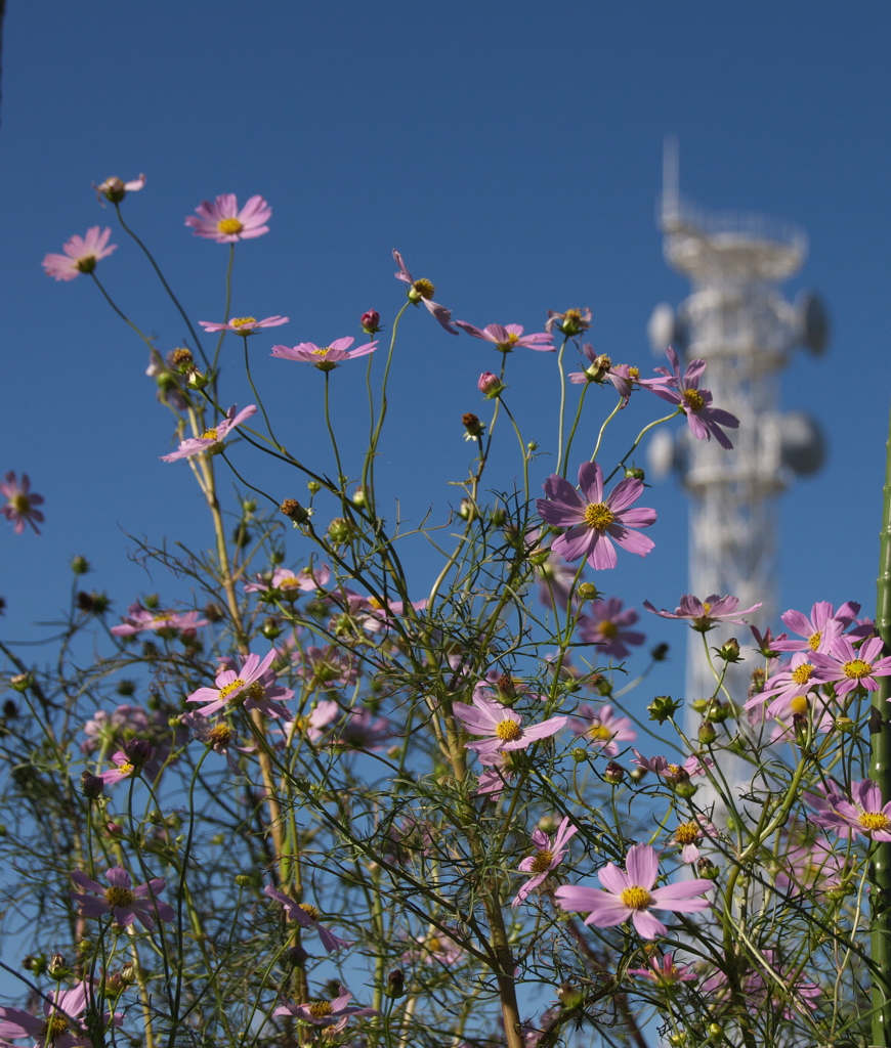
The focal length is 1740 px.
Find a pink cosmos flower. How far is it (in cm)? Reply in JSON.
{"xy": [634, 896], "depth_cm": 81.8}
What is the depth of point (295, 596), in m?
0.885
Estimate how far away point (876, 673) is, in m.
0.840
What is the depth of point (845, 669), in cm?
84.1
